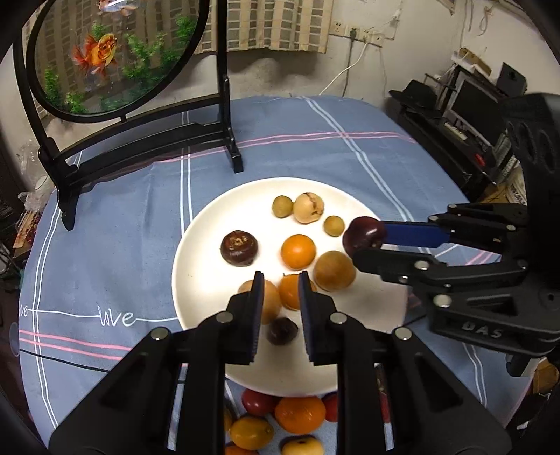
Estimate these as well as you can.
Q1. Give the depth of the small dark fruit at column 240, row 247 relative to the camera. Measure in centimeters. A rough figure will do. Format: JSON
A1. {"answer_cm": 22}

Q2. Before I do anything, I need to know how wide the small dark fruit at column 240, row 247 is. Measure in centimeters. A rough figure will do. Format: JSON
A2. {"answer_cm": 4}

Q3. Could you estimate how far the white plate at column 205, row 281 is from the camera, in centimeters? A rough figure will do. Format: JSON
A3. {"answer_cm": 21}

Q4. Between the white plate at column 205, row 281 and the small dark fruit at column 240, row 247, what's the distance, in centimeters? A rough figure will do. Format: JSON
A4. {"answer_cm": 5}

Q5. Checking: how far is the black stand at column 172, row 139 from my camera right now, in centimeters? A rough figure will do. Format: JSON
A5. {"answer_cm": 31}

